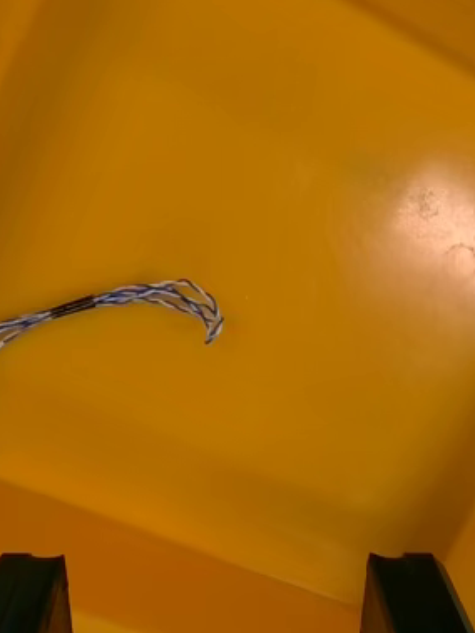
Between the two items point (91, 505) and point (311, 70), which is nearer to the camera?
point (311, 70)

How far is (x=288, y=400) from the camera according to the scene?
32.4 cm

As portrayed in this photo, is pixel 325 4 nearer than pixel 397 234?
Yes

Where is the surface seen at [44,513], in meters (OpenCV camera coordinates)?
(-0.087, 0.088, 0.303)

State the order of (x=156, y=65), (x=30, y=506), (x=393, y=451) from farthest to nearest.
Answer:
(x=393, y=451) → (x=30, y=506) → (x=156, y=65)

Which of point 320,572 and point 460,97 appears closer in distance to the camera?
point 460,97

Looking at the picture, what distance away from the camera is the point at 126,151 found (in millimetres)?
281

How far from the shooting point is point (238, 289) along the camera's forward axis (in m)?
0.31

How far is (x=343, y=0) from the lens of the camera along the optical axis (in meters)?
0.28

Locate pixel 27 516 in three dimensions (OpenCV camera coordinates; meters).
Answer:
(-0.092, 0.087, 0.295)

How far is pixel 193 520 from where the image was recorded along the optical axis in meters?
0.33

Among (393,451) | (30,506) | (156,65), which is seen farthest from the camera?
(393,451)

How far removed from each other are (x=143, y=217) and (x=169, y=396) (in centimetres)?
8.4

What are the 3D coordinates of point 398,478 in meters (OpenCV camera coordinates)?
(0.082, 0.082, 0.348)

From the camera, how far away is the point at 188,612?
0.29 m

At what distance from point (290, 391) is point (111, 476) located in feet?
0.31

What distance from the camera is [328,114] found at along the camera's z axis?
0.965 ft

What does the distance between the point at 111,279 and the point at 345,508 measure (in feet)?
0.55

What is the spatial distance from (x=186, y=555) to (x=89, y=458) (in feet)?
0.22

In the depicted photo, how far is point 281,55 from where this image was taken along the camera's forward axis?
0.28m

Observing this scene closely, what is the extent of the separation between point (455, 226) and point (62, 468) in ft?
0.72

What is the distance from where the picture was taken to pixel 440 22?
0.27 m

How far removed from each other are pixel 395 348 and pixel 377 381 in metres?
0.02
